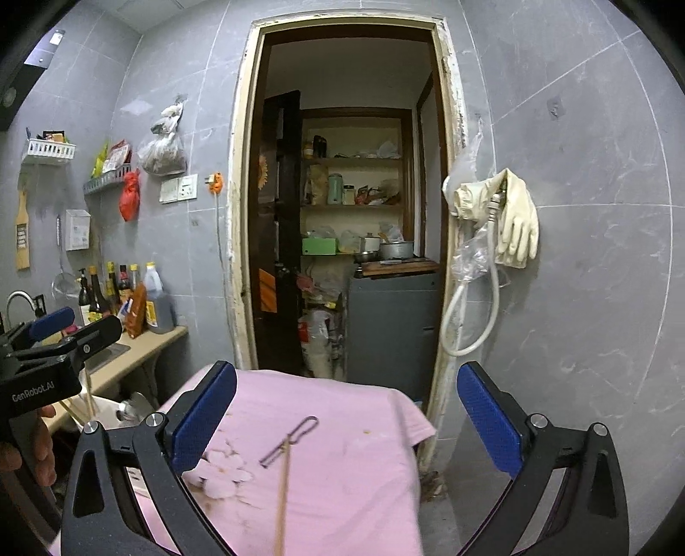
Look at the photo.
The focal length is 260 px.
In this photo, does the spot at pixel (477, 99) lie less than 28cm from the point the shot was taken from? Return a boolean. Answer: false
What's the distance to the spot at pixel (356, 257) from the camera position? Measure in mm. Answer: Roughly 1519mm.
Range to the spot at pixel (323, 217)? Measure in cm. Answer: The camera is 210.0cm from the spot at pixel (323, 217).
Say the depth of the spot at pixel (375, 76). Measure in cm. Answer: About 156.4cm.
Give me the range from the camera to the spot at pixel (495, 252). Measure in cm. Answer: The camera is 58.9cm from the spot at pixel (495, 252).
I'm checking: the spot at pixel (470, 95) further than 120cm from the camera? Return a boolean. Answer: false
